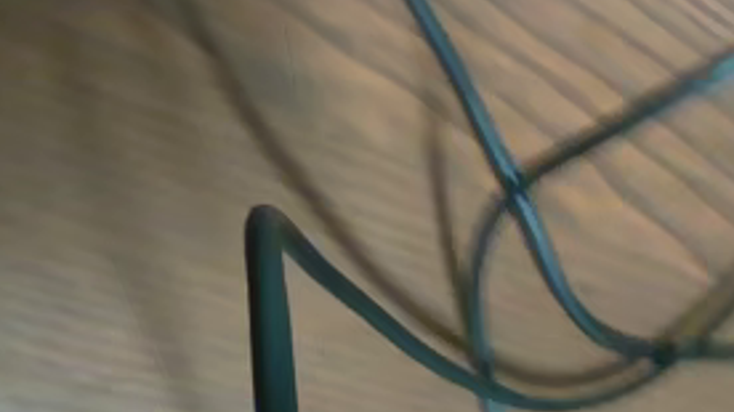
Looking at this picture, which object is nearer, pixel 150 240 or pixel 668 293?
pixel 150 240

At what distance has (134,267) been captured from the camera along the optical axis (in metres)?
0.187

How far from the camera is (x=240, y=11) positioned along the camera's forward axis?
20.2 cm

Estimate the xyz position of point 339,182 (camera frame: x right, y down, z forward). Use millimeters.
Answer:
(-8, -6, 216)

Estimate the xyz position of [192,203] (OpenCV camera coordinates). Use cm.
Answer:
(-4.0, -0.1, 19.5)

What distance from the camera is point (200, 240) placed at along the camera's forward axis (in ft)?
0.643

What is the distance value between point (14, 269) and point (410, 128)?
0.107m

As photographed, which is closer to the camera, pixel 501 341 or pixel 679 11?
pixel 501 341

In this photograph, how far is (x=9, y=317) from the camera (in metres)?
0.172

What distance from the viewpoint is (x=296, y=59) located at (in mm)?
210

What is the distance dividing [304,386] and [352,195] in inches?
1.93

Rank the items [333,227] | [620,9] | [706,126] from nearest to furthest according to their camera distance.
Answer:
[333,227] < [620,9] < [706,126]

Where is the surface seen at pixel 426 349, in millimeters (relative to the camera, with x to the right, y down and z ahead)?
(15, 38, 232)

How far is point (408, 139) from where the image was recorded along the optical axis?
0.229 meters

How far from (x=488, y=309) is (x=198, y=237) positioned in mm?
90

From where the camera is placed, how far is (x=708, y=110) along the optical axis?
29.8cm

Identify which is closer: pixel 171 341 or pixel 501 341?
pixel 171 341

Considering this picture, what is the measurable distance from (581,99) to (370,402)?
0.365 ft

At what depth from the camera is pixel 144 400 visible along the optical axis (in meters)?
0.189

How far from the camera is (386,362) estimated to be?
0.738 ft

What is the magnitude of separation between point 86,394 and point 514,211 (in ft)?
0.421

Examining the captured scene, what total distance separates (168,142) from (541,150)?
11.4cm

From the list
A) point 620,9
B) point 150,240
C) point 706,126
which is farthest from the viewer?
point 706,126
